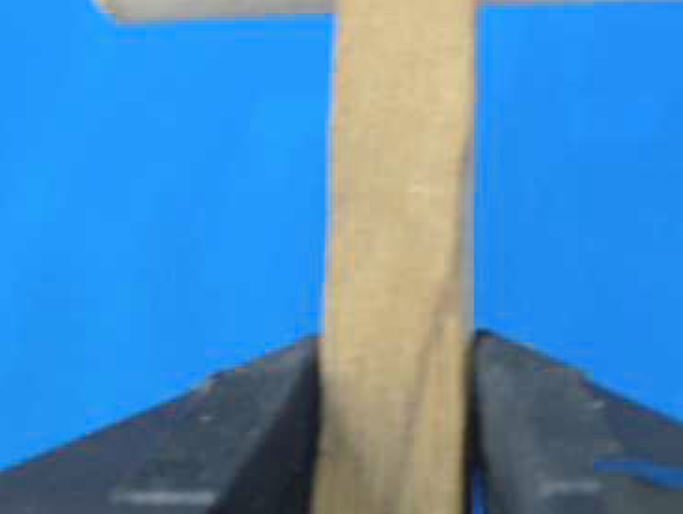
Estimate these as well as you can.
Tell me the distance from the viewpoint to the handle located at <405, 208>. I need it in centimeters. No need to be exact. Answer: 14 cm, roughly.
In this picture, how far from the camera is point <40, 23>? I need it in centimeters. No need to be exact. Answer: It's 42 cm away.
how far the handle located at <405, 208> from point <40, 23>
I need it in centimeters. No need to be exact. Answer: ~30 cm
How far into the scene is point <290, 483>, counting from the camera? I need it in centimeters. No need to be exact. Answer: Around 12 cm.
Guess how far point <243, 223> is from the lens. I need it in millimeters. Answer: Roughly 352 mm.
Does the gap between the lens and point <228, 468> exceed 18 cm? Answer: No.
